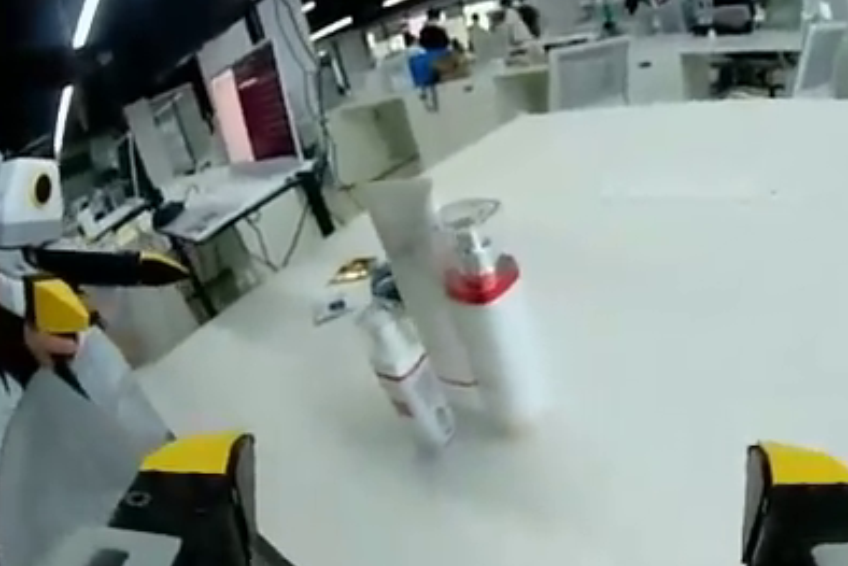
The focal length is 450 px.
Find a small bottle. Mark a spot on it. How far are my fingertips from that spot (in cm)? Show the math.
Where the fingertips would meet: at (518, 421), depth ≈ 12.8 cm
Small bottle: at (399, 360), depth ≈ 26.6 cm
Forward = object depth − fingertip depth = 26.6 − 12.8 = 13.8 cm
Right of the fingertips ≈ -6.1 cm
Down from the fingertips ≈ 2.0 cm
Distance = √(forward² + right² + down²) = √(13.8² + (-6.1)² + 2.0²) = 15.2 cm
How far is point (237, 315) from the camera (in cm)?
60.1
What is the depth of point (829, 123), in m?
0.68
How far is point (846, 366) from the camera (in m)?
0.25
